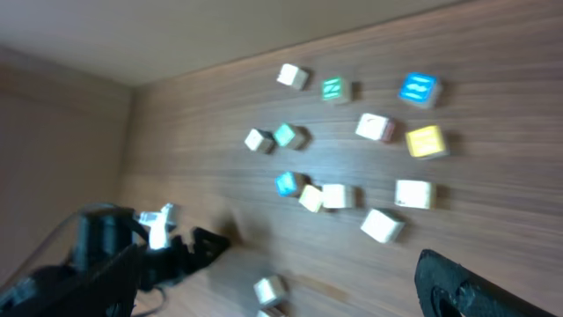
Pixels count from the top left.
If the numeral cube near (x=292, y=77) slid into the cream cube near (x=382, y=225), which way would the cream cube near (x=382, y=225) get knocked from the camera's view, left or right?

right

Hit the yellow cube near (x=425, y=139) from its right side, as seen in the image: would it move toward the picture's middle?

yes

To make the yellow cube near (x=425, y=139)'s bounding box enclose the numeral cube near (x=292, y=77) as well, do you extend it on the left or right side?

left

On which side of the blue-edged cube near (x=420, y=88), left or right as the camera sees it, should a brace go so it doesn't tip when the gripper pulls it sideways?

left

